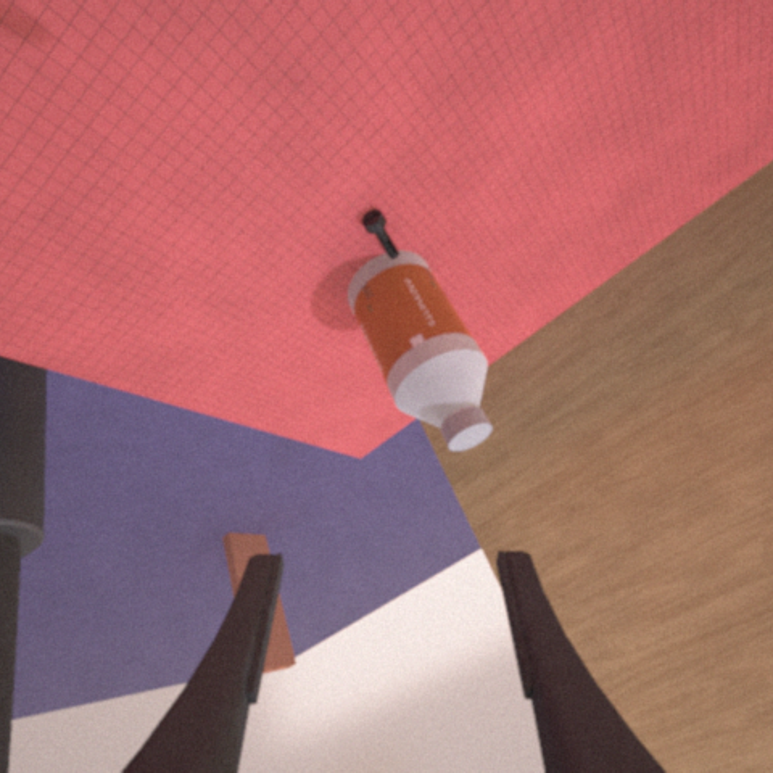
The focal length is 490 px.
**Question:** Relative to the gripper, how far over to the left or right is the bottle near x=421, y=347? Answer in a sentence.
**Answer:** Seen from the wrist camera, the bottle near x=421, y=347 is offset from the fingertips by 2.0 centimetres to the right.

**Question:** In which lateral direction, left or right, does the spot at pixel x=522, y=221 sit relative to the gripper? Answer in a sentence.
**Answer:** In this image, the spot at pixel x=522, y=221 sits on the gripper's right.

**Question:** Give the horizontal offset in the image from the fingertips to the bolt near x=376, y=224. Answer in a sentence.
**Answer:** In the left-right direction, the bolt near x=376, y=224 is displaced from the claw by 0.8 centimetres to the left.

